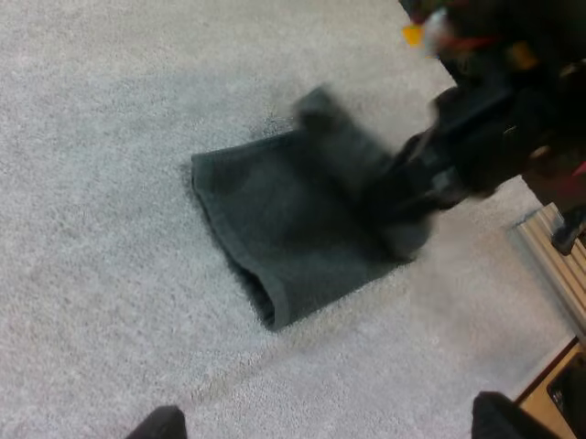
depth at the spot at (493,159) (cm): 35
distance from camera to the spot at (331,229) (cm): 48
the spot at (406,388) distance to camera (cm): 45
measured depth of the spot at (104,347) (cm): 35
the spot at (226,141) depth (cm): 47
